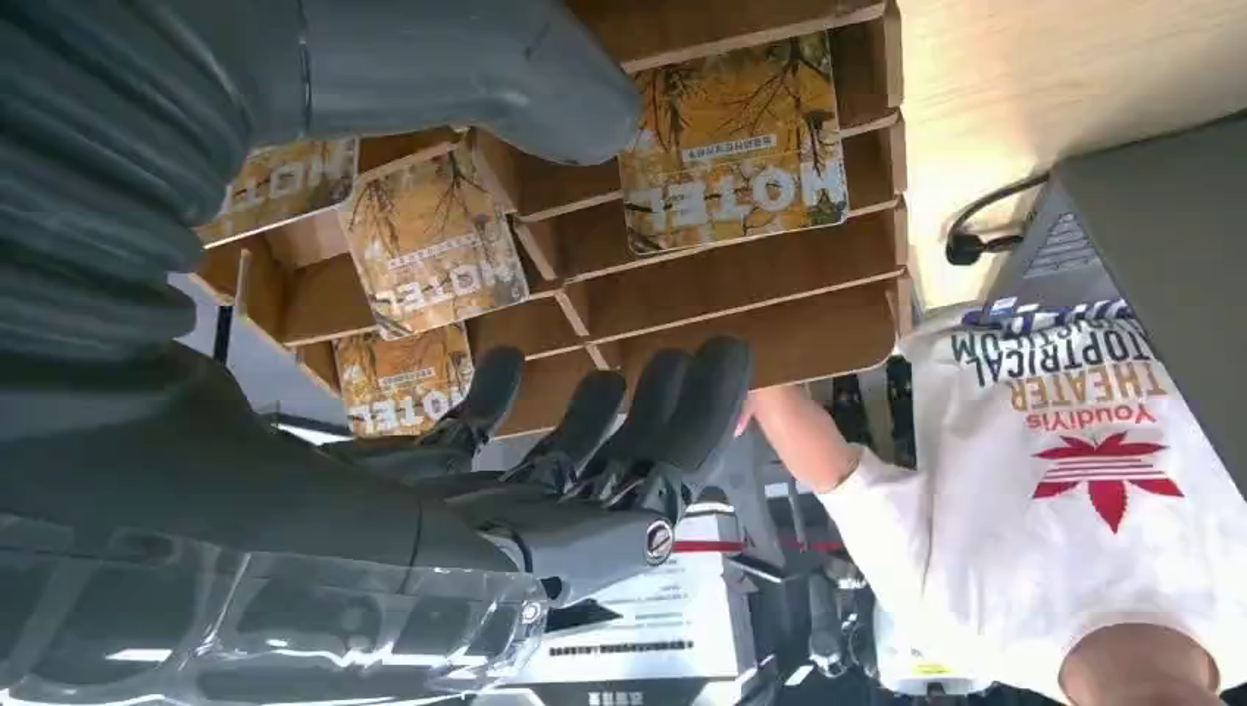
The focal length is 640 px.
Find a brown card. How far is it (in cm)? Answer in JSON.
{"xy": [730, 161], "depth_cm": 15.4}
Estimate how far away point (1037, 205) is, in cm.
37.6
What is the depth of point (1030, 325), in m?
0.815
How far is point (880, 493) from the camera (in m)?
0.737
